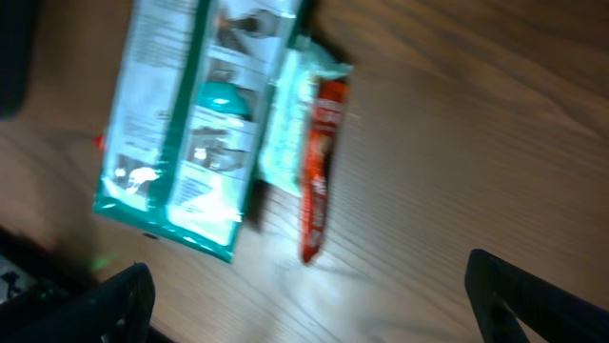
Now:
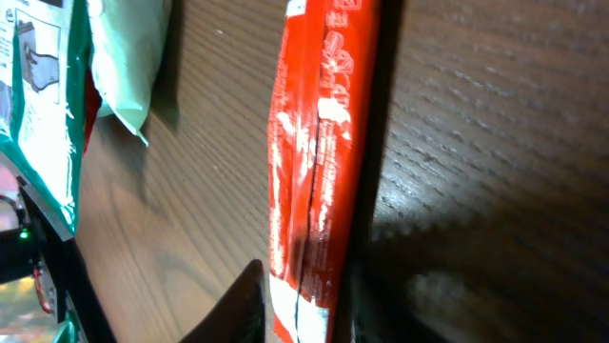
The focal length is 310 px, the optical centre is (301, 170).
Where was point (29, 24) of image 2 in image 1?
[221, 130]
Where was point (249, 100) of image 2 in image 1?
[378, 171]
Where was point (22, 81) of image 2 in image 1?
[180, 162]
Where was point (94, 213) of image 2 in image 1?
[160, 254]
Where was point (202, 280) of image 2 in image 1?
[329, 269]
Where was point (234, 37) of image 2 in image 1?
[367, 142]
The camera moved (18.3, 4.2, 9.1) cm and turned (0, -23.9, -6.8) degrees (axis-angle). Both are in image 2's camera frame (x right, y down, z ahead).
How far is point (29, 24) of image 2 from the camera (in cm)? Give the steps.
In image 1: (221, 130)
Lens distortion: small
Without the rotation = (221, 130) rotated by (0, 23.9, 6.8) degrees = (357, 129)
Parallax in x = 357 − 29 = 328 px
Pixels from centre = 357 − 301 = 56 px
Depth = (focal length × move right − pixels from centre × move ahead) / parallax = (310 × 18.3 − 56 × 9.1) / 328 = (5673 − 509.6) / 328 = 5163.4 / 328 = 15.7 cm
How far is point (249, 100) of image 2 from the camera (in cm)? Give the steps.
In image 1: (378, 171)
Lens distortion: small
Without the rotation = (378, 171) rotated by (0, 23.9, 6.8) degrees = (541, 191)
Parallax in x = 541 − 249 = 292 px
Pixels from centre = 541 − 301 = 240 px
Depth = (focal length × move right − pixels from centre × move ahead) / parallax = (310 × 18.3 − 240 × 9.1) / 292 = (5673 − 2184) / 292 = 3489 / 292 = 11.9 cm
